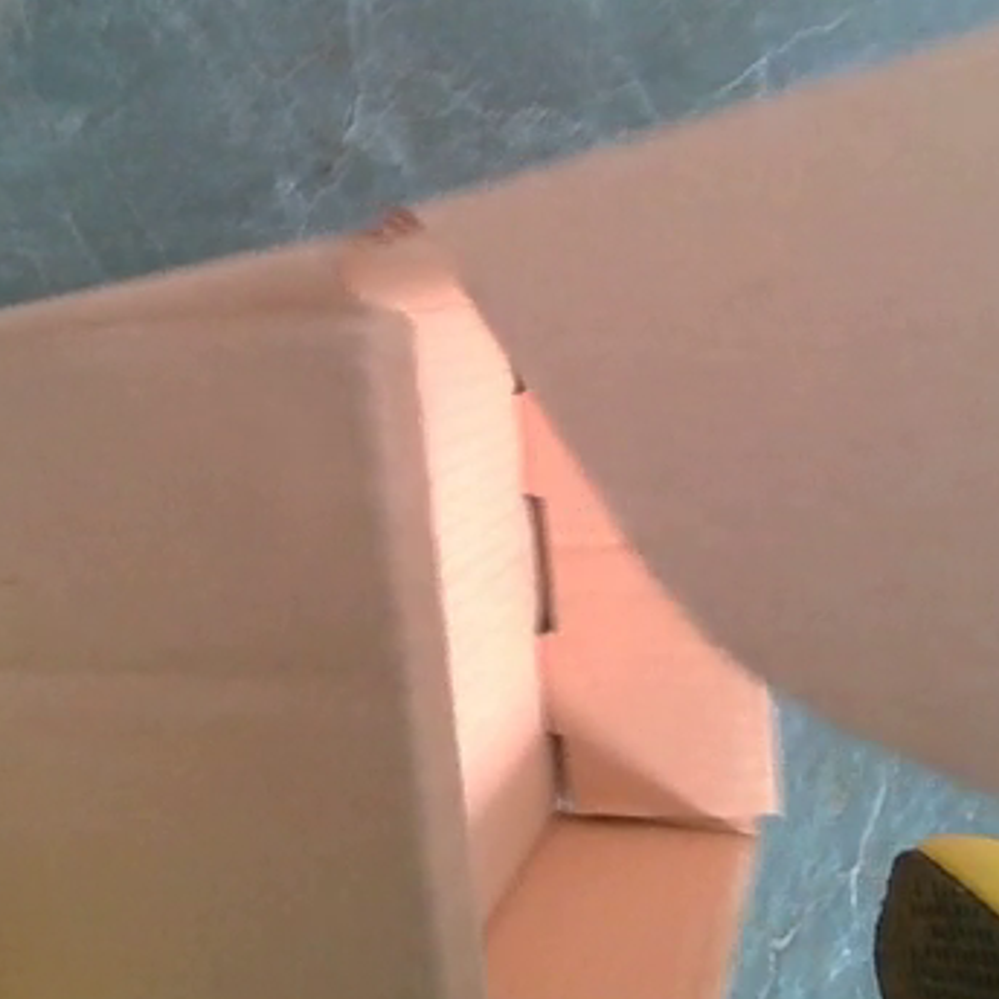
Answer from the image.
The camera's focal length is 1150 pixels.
For the fingertips to meet the paper box at (341, 794), what sideways, vertical and forward/back shift is required? Use a full sentence.
To touch the paper box at (341, 794), the robot must shift its gripper 0.6 centimeters to the left, 2.6 centimeters up and 1.8 centimeters back.
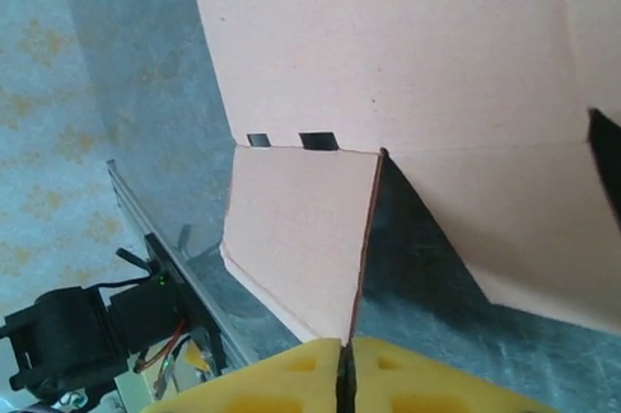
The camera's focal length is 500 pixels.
For the fingertips to meet the paper box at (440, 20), what sideways, vertical and forward/back shift is required? Use a full sentence.
To touch the paper box, the robot must shift its gripper 1.8 centimeters to the right, 5.7 centimeters up and 2.9 centimeters forward.
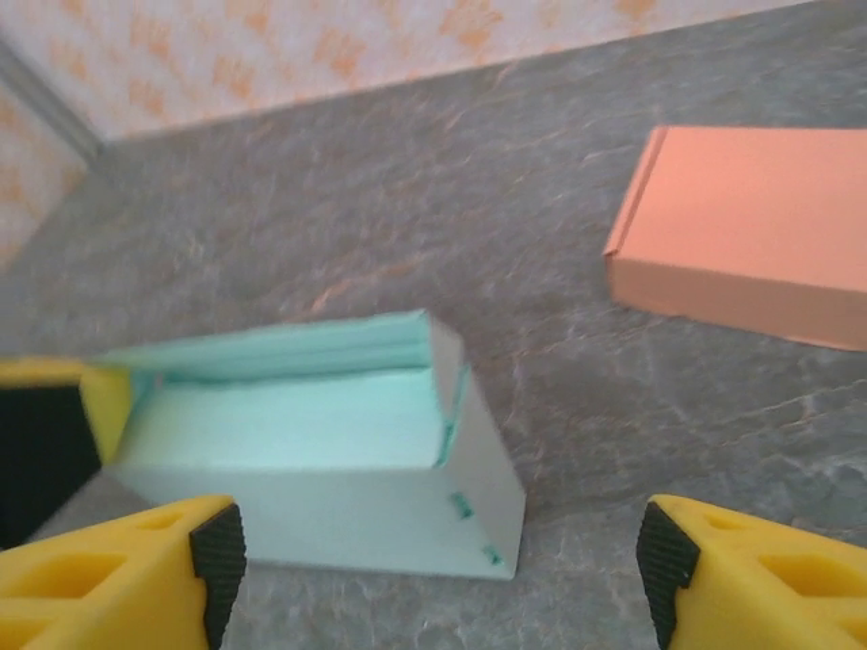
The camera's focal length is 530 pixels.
For the fingertips to meet the orange box at (738, 230), what sideways, vertical and forward/back shift is required? Use a full sentence.
To touch the orange box at (738, 230), the robot must shift its gripper 14.4 centimeters to the right, 0.1 centimeters up and 17.8 centimeters forward.
